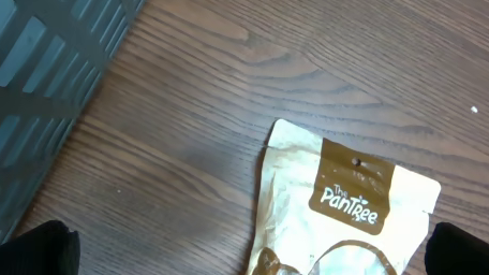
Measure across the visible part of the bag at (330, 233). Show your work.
Actual span: about 13.6 cm
Edge pixels: (257, 215), (412, 254)
Span in the image = sqrt((412 - 257)^2 + (254 - 215)^2) = 160 px
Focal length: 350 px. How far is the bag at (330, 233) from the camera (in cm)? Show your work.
Depth = focal length * actual span / span in the image = 350 * 13.6 / 160 = 29.8 cm
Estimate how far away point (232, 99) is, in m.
0.293
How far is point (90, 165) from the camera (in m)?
0.276
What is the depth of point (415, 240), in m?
0.293
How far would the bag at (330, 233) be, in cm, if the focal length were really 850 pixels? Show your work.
Depth = focal length * actual span / span in the image = 850 * 13.6 / 160 = 72.2 cm
